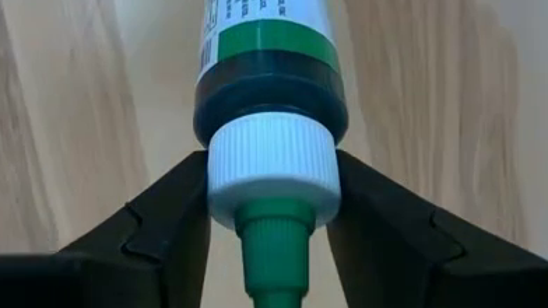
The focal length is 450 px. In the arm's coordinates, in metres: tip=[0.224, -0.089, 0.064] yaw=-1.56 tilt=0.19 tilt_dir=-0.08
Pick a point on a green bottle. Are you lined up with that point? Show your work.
Green bottle: at (267, 20)
Where the gripper would land: (271, 173)
Gap right in the picture ≈ -0.002 m
Gap up in the picture ≈ 0.036 m
Picture right, in the arm's axes = (cos(yaw), sin(yaw)) = (cos(-1.56), sin(-1.56)) = (0.011, -1.000)
Picture up, in the arm's axes = (-sin(yaw), cos(yaw)) = (1.000, 0.011)
Move = gap right × picture right + gap up × picture up = -0.002 × (0.011, -1.000) + 0.036 × (1.000, 0.011) = (0.036, 0.002) m
Goal = tip + move = (0.224, -0.089) + (0.036, 0.002) = (0.260, -0.087) m
Length of the move = √(0.036² + 0.002²) = 0.036 m
Lined up (within 0.02 m)? 0.036 ≥ 0.02, so no
